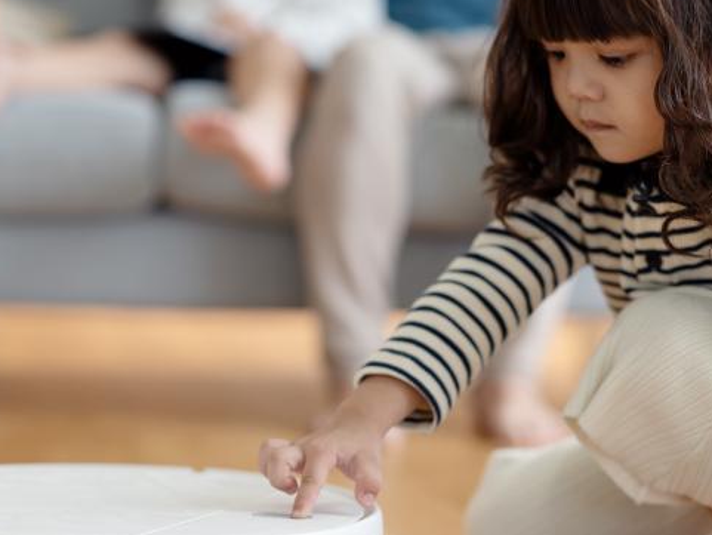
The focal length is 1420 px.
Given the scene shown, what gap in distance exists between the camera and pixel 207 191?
1.63 meters

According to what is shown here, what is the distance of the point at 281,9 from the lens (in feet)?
5.97

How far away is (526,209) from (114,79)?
0.98 metres

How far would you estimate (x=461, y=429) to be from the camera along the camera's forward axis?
1675mm

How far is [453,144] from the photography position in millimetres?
1642

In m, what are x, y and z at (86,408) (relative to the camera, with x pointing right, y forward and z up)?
(-0.34, 1.77, -0.18)

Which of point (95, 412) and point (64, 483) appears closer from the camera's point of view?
point (64, 483)

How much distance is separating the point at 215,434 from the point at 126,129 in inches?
14.4

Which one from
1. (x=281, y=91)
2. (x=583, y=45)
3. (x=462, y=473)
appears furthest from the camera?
(x=281, y=91)

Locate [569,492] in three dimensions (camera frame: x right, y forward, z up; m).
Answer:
(0.14, 0.94, -0.15)

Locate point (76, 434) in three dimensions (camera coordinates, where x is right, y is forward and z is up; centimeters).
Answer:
(-31, 154, -18)

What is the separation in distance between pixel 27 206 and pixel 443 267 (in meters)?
0.49

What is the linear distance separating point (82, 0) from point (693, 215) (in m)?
1.52

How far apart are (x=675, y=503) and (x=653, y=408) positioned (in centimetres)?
10

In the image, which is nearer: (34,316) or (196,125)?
(196,125)

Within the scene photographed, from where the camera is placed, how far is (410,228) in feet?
5.50

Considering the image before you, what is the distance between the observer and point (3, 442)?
147 cm

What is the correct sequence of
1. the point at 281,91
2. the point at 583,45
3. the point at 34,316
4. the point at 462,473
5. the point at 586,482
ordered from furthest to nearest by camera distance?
the point at 34,316, the point at 281,91, the point at 462,473, the point at 586,482, the point at 583,45

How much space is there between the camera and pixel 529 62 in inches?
34.2

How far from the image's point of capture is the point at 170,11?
1.91 meters

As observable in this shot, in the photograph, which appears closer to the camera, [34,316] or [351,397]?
[351,397]

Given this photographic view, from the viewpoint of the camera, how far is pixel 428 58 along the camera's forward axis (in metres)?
1.71

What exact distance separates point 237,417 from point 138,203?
0.30 metres
